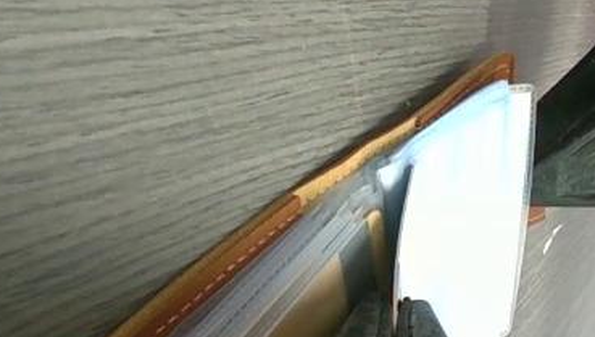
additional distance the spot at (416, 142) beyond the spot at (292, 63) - 3 cm
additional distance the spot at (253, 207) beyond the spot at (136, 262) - 2 cm
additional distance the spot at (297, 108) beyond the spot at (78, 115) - 4 cm
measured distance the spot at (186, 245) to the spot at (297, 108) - 4 cm
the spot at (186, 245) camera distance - 12 cm
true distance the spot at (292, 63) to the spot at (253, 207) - 3 cm
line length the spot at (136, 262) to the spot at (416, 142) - 8 cm
